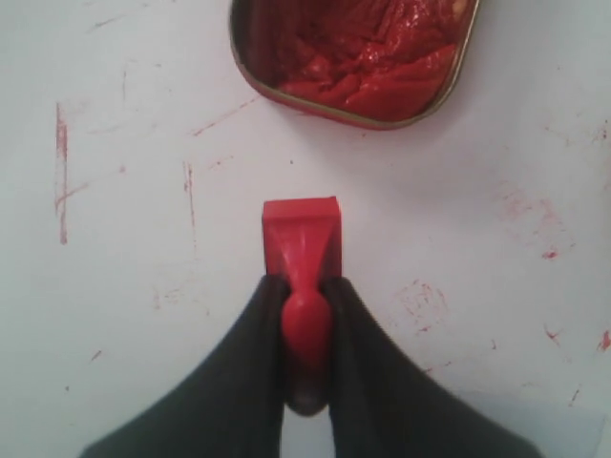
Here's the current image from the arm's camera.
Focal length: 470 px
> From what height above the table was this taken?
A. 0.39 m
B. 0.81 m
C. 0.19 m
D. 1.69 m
C
